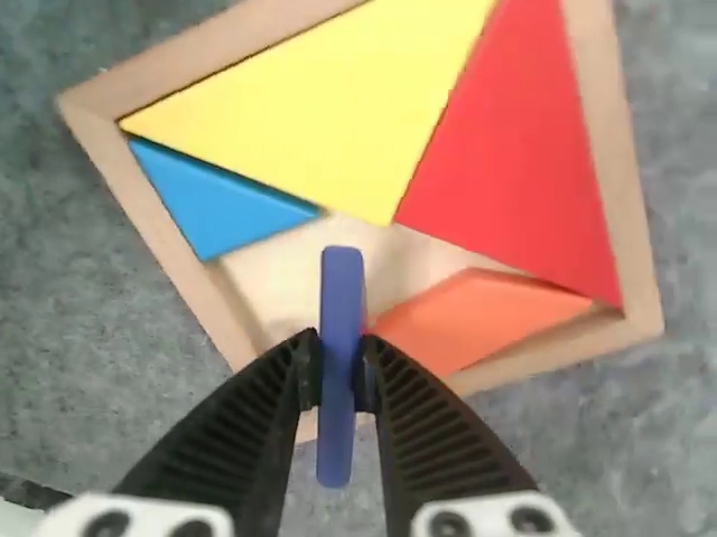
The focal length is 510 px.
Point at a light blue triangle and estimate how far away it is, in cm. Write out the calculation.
Pixel: (207, 201)
Edge pixels: (195, 253), (227, 171)
Size in pixels = √((227 - 195)² + (253 - 171)²) = 88 px
Actual size ≈ 2.5 cm
Distance = focal length × actual size / size in pixels = 510 × 2.5 / 88 = 14.5 cm
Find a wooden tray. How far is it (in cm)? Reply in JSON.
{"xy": [169, 224], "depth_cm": 13.7}
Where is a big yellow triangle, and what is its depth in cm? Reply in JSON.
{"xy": [326, 112], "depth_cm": 12.2}
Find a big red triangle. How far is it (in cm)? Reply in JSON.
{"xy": [514, 168], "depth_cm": 12.9}
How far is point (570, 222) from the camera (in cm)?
13.6
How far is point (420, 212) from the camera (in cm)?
13.4
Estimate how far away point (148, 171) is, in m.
0.13
